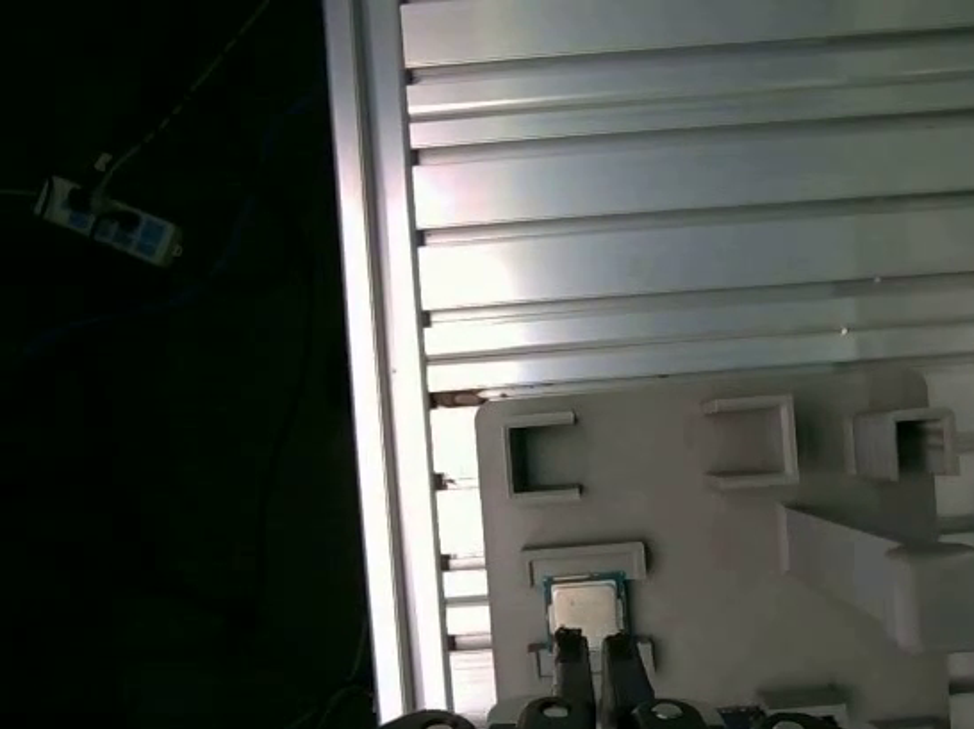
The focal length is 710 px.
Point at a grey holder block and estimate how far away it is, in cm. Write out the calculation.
Location: (892, 444)
Opposite edges: (848, 448), (955, 441)
Apparent size = √((955 − 848)² + (448 − 441)²) = 107 px
Physical size ≈ 4.7 cm
Depth = focal length × physical size / apparent size = 710 × 4.7 / 107 = 31.2 cm
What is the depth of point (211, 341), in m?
1.184
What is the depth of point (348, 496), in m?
1.187
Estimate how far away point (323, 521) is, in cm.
118.8
